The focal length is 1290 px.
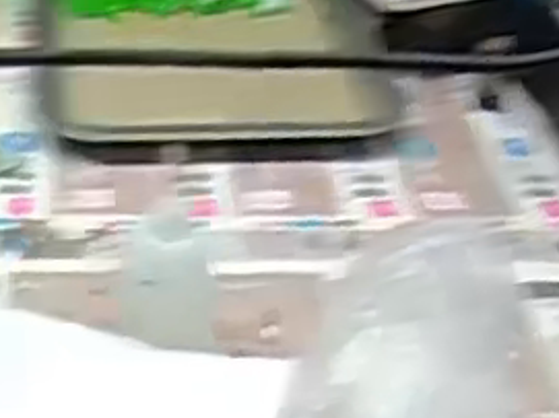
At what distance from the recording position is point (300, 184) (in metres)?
0.69

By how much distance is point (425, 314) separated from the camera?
473 mm

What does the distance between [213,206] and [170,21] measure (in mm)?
181

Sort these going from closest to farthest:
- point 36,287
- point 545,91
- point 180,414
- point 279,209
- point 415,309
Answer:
point 415,309 < point 180,414 < point 36,287 < point 279,209 < point 545,91

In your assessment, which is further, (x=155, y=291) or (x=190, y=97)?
(x=190, y=97)

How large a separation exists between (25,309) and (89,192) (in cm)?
8.8

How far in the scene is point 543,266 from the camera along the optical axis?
662mm

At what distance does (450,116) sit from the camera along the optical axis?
2.476 feet

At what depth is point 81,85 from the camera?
0.72 meters

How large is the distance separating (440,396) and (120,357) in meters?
0.15

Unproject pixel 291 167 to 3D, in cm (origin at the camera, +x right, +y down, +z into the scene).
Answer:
(0.7, -2.3, 70.6)

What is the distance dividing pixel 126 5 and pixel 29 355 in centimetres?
31.5

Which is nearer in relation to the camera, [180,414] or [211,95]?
[180,414]

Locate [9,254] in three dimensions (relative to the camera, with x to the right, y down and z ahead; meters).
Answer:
(-0.130, 0.022, 0.613)

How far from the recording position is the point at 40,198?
657 millimetres

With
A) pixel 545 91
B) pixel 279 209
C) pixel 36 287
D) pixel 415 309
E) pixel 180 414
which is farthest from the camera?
pixel 545 91

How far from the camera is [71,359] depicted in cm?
55.7

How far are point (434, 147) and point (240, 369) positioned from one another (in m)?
0.24

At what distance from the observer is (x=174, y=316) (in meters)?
0.57

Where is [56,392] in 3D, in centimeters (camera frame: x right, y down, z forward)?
(-9.4, 7.7, 53.8)

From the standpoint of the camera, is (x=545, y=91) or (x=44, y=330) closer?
(x=44, y=330)

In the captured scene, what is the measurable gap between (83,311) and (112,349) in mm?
28

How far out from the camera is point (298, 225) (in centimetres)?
66.3
